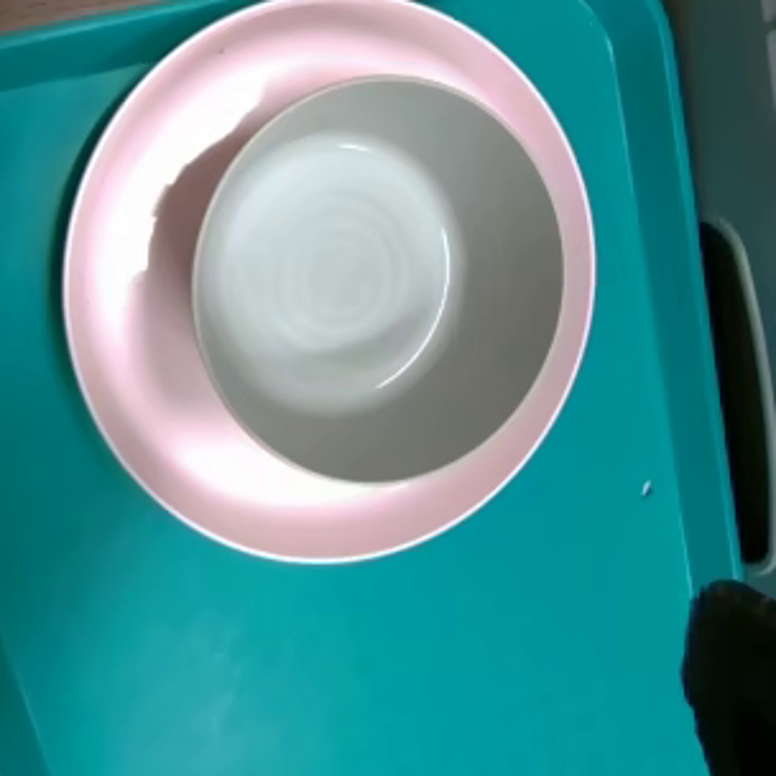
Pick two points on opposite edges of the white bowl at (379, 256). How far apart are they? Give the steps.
Physical size ~ 12.3 cm
Opposite edges: (379, 77), (379, 481)
Size in the image = 481 - 77 = 404 px
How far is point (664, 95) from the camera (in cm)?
31.2
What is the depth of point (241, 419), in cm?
24.4
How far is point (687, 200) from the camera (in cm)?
32.0
